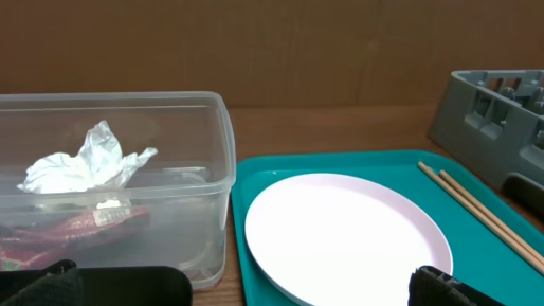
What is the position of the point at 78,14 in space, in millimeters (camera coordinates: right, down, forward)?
(-295, -212, 505)

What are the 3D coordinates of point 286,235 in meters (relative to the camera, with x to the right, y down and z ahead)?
(0.014, 0.082, 0.340)

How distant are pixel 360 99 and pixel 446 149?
18.4 cm

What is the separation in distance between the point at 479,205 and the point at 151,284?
36.9 cm

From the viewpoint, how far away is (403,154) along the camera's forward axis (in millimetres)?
485

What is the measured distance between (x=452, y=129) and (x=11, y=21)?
2.251 feet

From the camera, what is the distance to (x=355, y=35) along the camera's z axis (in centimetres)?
59.9

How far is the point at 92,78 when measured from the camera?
0.558 m

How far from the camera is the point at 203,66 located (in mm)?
579

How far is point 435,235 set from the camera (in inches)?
13.29

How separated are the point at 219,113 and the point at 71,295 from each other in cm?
27.4

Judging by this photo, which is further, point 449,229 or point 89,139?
point 449,229

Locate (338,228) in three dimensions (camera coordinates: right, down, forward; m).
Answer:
(0.067, 0.077, 0.357)

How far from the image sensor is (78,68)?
1.789 ft

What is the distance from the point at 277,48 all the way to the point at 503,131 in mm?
346

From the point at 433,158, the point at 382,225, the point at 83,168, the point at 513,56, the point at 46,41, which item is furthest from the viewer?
the point at 513,56

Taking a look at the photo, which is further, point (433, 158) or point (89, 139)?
point (433, 158)

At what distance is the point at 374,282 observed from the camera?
303 mm

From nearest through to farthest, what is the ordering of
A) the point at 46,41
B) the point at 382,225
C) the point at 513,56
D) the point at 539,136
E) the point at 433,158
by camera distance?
the point at 382,225 → the point at 539,136 → the point at 433,158 → the point at 46,41 → the point at 513,56

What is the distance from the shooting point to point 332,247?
0.335 metres

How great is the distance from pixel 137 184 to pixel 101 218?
159mm

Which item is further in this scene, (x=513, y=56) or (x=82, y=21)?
(x=513, y=56)

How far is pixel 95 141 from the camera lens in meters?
0.334
